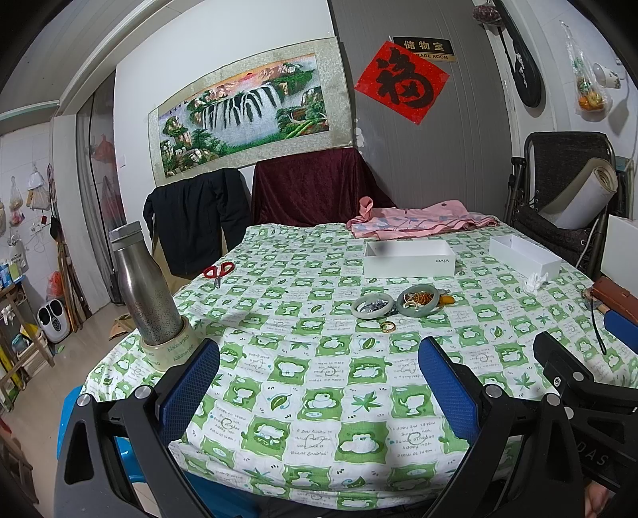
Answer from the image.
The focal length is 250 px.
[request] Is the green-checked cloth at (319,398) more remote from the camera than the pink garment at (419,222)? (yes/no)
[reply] no
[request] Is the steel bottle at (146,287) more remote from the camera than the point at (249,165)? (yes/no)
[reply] no
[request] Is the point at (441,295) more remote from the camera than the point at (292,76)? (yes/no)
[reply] no
